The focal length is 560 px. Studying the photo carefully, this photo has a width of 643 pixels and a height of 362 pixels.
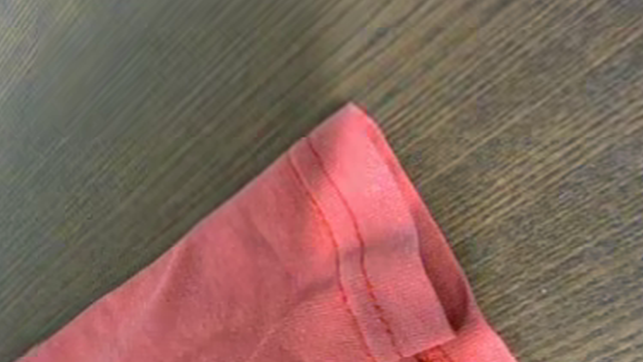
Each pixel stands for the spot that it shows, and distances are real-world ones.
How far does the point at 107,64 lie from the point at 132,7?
0.021 m

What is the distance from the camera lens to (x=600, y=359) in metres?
0.112

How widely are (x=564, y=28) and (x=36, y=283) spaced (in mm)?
177

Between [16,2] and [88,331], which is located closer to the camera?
[88,331]

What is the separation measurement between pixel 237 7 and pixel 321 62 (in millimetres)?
34

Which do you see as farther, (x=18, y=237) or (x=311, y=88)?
(x=18, y=237)

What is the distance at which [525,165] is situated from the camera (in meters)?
0.124

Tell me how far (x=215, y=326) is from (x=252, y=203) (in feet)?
0.115

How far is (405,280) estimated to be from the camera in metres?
0.124

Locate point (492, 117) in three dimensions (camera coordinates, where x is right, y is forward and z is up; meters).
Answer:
(0.037, 0.128, 0.013)

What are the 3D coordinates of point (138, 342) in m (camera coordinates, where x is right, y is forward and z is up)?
(-0.054, 0.156, -0.048)

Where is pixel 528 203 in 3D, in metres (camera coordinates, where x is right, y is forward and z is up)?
(0.043, 0.122, -0.005)

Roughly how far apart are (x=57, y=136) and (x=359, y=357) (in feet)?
0.439

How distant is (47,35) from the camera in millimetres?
201

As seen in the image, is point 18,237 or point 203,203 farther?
point 18,237

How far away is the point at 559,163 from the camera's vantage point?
0.397ft

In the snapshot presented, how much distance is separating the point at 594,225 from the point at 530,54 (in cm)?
3.9

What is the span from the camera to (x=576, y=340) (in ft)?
0.375

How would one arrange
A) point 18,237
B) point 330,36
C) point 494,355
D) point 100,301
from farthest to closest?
1. point 18,237
2. point 100,301
3. point 330,36
4. point 494,355

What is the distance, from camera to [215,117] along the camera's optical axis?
161 millimetres

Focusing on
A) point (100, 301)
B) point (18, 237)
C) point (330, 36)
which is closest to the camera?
point (330, 36)

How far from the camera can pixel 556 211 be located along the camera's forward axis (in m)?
0.120

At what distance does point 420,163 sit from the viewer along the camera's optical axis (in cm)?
13.3
